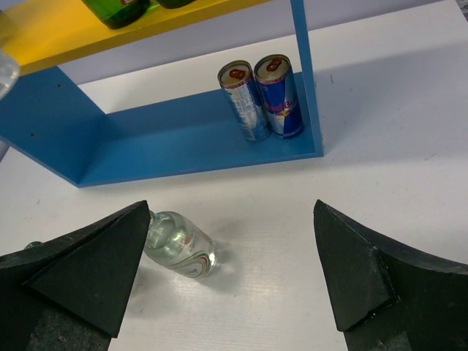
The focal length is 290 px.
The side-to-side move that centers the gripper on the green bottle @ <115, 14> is 12.4cm left.
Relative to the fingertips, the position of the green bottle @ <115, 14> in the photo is higher.
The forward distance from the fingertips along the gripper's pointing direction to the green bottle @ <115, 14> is 23.1cm.
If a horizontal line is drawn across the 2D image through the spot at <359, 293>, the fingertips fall above it.
